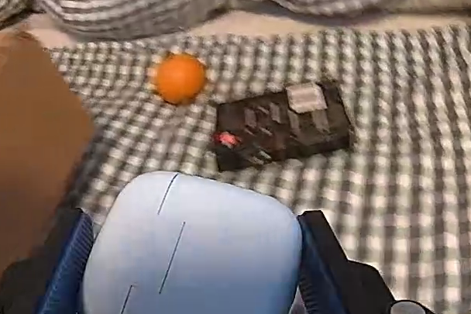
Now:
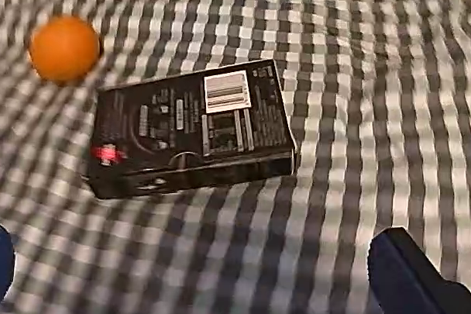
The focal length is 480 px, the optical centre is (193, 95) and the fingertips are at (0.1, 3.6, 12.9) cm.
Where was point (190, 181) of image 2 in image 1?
[285, 154]
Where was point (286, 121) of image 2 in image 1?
[348, 116]
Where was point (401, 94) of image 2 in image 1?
[425, 96]
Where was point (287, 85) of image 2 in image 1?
[346, 96]
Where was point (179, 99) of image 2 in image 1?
[274, 104]
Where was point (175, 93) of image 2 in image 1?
[270, 101]
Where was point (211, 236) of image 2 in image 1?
[302, 186]
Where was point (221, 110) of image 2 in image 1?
[304, 110]
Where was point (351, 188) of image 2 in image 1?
[393, 153]
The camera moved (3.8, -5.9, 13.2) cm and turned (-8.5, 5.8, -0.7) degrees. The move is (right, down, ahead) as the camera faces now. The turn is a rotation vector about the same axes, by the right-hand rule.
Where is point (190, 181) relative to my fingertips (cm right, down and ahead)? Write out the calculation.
In image 1: (285, 154)
Lens distortion: small
Without the rotation = (285, 154) rotated by (8.5, -5.8, 0.7) degrees = (235, 83)
Disparity in y = 83 - 181 = -98 px
Pixels from centre = 83 - 95 = -12 px
Depth = (focal length × move down - pixels from centre × move ahead) / disparity = (480 × (-5.9) - (-12) × 13.2) / (-98) = (-2832 - (-158.4)) / (-98) = -2673.6 / (-98) = 27.3 cm
Right of the camera = (x - centre x) × depth / focal length = (190 - 193) × 27.3 / 480 = -0.2 cm
Down from the camera = (y - centre y) × depth / focal length = (181 - 95) × 27.3 / 480 = 4.9 cm
Offset = (right, down, depth) - fingertips = (-0.2, 4.9, 27.3) - (0.1, 3.6, 12.9) = (-0.3, 1.3, 14.4) cm
If I closed now, would that point be between the fingertips? no
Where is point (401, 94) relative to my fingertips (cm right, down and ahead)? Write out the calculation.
In image 1: (425, 96)
Lens distortion: large, but it mostly cancels out here
Without the rotation = (425, 96) rotated by (8.5, -5.8, 0.7) degrees = (370, 28)
Disparity in y = 28 - 94 = -66 px
Pixels from centre = 28 - 95 = -67 px
Depth = (focal length × move down - pixels from centre × move ahead) / disparity = (480 × (-5.9) - (-67) × 13.2) / (-66) = (-2832 - (-884.4)) / (-66) = -1947.6 / (-66) = 29.5 cm
Right of the camera ≈ 13.7 cm
Down from the camera ≈ -0.1 cm
Offset = (right, down, depth) - fingertips = (13.7, -0.1, 29.5) - (0.1, 3.6, 12.9) = (13.6, -3.7, 16.6) cm
If I closed now, would that point be between the fingertips? no
